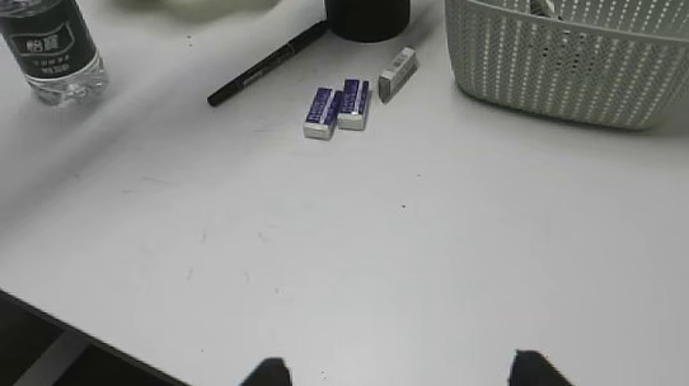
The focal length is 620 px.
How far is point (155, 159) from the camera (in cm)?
46.5
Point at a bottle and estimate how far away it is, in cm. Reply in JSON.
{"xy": [50, 45], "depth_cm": 45.8}
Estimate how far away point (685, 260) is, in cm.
41.3
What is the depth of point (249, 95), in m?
0.510
